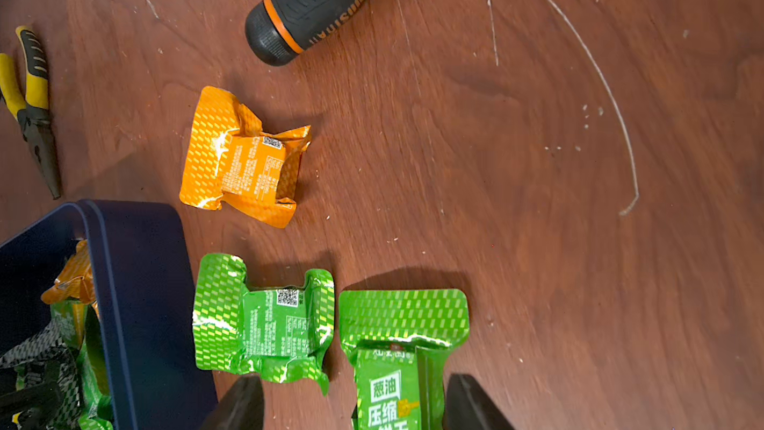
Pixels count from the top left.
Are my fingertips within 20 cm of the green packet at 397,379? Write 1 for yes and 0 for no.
1
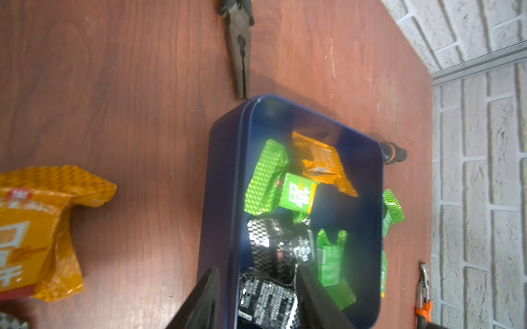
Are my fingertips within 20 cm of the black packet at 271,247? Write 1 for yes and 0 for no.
1
